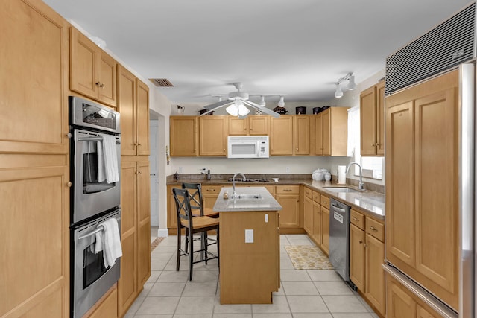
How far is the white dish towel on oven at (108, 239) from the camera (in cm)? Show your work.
Edge pixels: (104, 220), (110, 267)
Actual size ≈ 32.2 cm
Size in pixels = √((110 − 104)² + (267 − 220)²) = 47 px
Focal length ≈ 280 px
Depth = focal length × actual size / size in pixels = 280 × 32.2 / 47 = 191.8 cm
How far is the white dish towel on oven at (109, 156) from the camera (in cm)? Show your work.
Edge pixels: (107, 134), (108, 183)
Actual size ≈ 33.2 cm
Size in pixels = √((108 − 107)² + (183 − 134)²) = 49 px
Depth = focal length × actual size / size in pixels = 280 × 33.2 / 49 = 189.7 cm
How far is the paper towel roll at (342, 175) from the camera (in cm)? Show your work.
Edge pixels: (342, 165), (341, 184)
Actual size ≈ 32.5 cm
Size in pixels = √((342 − 341)² + (184 − 165)²) = 19 px
Depth = focal length × actual size / size in pixels = 280 × 32.5 / 19 = 478.9 cm
